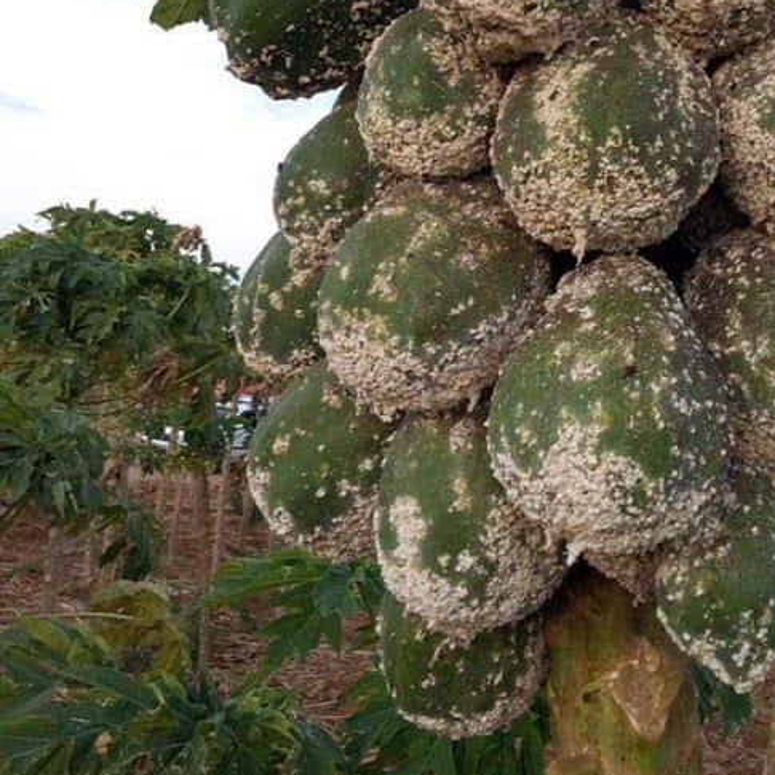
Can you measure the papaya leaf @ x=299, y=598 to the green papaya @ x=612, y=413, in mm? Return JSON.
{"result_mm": 797}
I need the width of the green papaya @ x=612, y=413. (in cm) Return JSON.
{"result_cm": 13.9}
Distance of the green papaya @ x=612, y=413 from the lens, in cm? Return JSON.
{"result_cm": 96.9}
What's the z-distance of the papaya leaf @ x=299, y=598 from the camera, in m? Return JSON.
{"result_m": 1.677}
